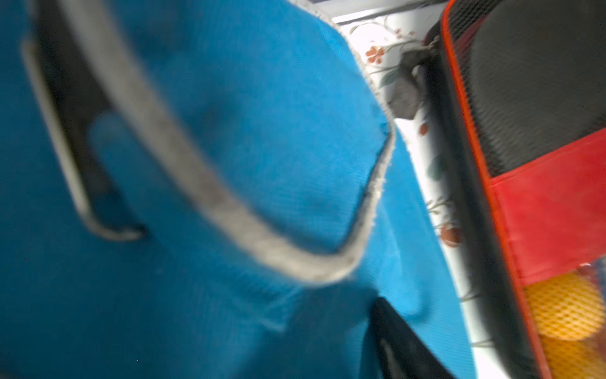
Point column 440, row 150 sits 15.9 centimeters from the camera.
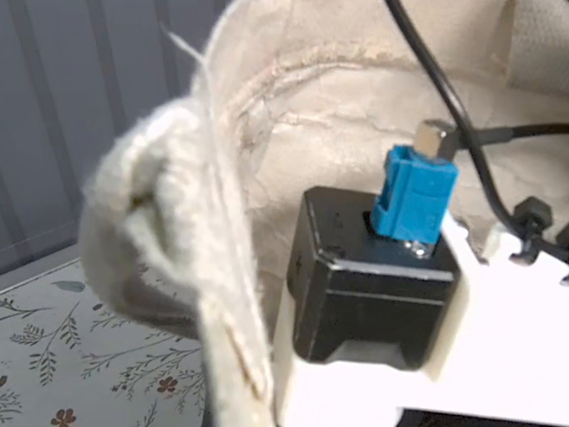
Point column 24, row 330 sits 49.5 centimeters from the camera.
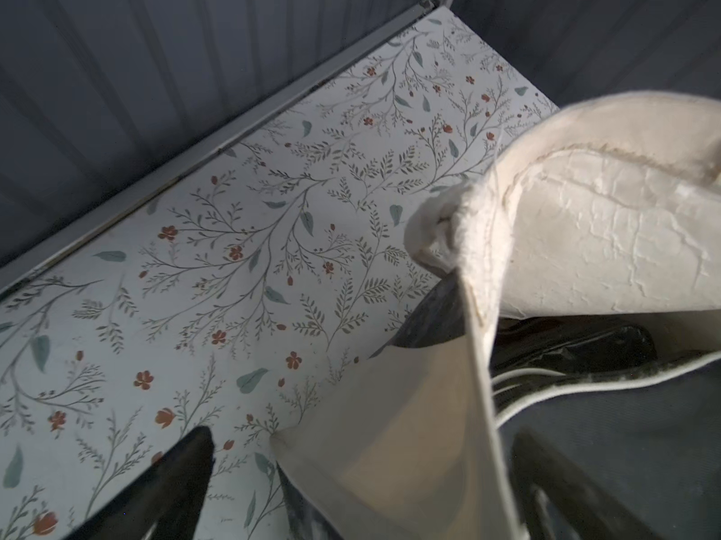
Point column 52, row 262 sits 30.9 centimeters from the camera.
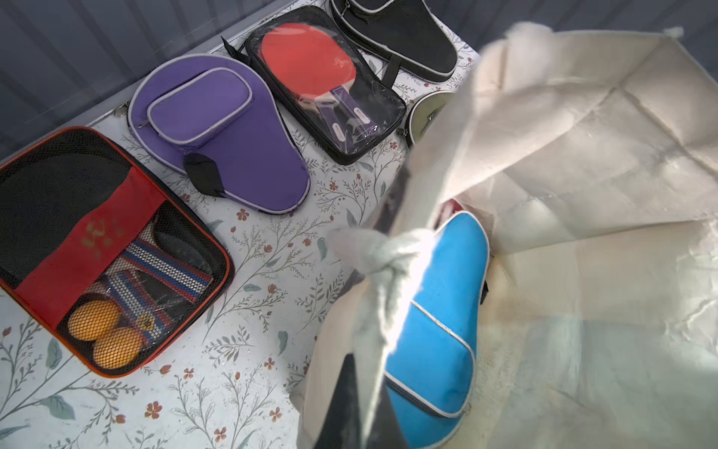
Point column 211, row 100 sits 37.5 centimeters from the camera.
